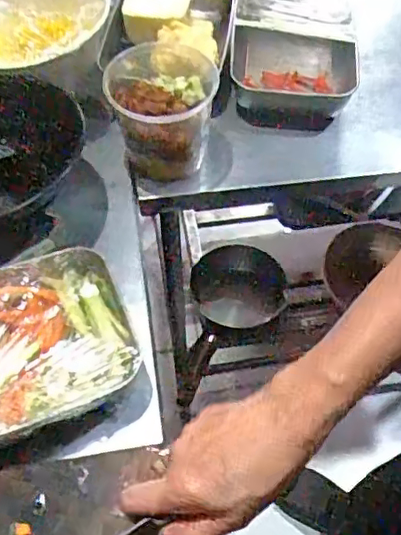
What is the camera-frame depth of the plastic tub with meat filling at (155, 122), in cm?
63.6
